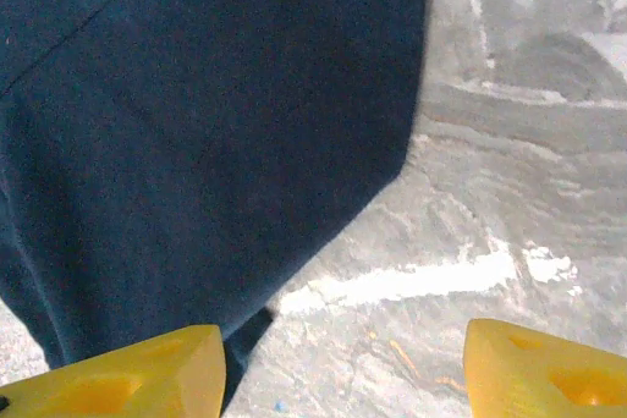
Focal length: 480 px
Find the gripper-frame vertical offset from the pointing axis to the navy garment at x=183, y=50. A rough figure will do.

up by 0.04 metres

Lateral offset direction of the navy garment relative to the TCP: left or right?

left

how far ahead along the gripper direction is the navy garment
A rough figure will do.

0.07 metres

